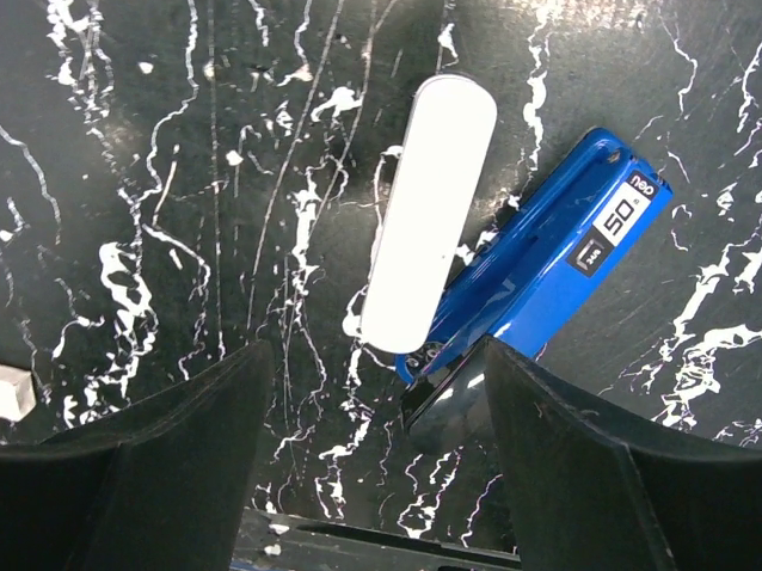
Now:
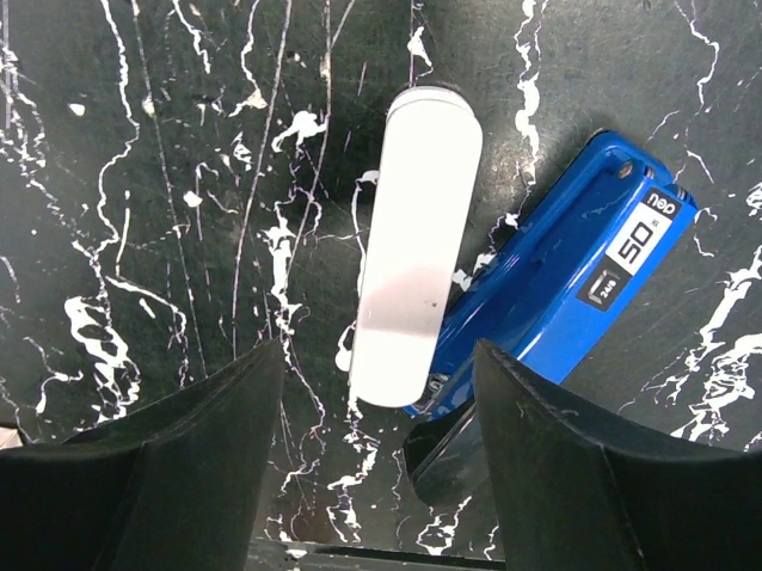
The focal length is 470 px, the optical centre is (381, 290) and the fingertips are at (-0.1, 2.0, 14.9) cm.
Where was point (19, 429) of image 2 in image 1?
[33, 372]
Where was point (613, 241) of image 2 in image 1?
[600, 214]
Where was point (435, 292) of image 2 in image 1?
[444, 245]
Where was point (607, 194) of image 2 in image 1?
[597, 179]
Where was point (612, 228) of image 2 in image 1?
[599, 203]
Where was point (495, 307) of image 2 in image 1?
[491, 281]
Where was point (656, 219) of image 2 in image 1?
[637, 198]
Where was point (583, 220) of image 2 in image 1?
[575, 205]
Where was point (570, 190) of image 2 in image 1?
[566, 176]
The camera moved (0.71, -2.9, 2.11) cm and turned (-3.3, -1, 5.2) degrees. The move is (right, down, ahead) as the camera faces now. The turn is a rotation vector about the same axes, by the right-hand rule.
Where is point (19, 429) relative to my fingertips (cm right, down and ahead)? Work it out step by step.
Same point in image 1: (33, 372)
Lens distortion: small
Without the rotation = (33, 372) rotated by (3.3, 1, -5.2) degrees = (56, 374)
Shift in y = 374 - 429 = -55 px
Pixels from centre = 374 - 290 = 84 px
Depth = (focal length * move down - pixels from centre * move ahead) / shift = (470 * (-2.9) - 84 * 2.11) / (-55) = (-1363 - 177.24) / (-55) = -1540.24 / (-55) = 28.0 cm
Right of the camera: about -21.9 cm
Down from the camera: about 8.4 cm
Offset = (right, down, depth) - fingertips = (-21.9, 8.4, 28.0) - (-0.1, 2.0, 14.9) = (-21.8, 6.4, 13.1) cm
Between the fingers? no
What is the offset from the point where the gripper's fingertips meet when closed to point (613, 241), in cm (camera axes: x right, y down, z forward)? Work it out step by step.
Same point in image 1: (600, 214)
Lens distortion: small
Without the rotation = (600, 214) rotated by (3.3, 1, -5.2) degrees = (604, 165)
Shift in y = 165 - 241 = -76 px
Pixels from centre = 165 - 290 = -125 px
Depth = (focal length * move down - pixels from centre * move ahead) / shift = (470 * (-2.9) - (-125) * 2.11) / (-76) = (-1363 - (-263.75)) / (-76) = -1099.25 / (-76) = 14.5 cm
Right of the camera = (x - centre x) * depth / focal length = (613 - 381) * 14.5 / 470 = 7.2 cm
Down from the camera = (y - centre y) * depth / focal length = (241 - 290) * 14.5 / 470 = -1.5 cm
Offset = (right, down, depth) - fingertips = (7.2, -1.5, 14.5) - (-0.1, 2.0, 14.9) = (7.3, -3.5, -0.4) cm
Between the fingers? no
